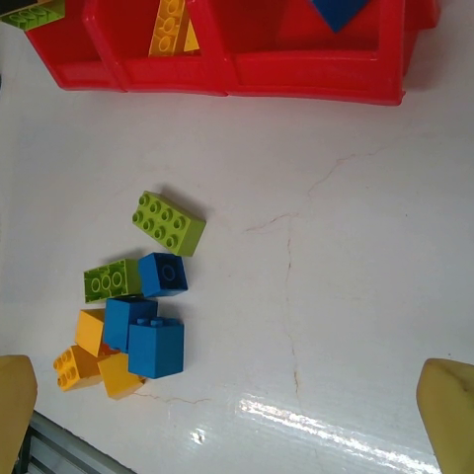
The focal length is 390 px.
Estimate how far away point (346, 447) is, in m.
0.231
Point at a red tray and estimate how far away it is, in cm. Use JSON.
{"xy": [235, 29], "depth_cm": 24.9}
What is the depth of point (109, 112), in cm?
41.4
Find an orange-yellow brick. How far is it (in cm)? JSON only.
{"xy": [77, 365], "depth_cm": 34.2}
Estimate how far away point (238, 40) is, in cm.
25.4
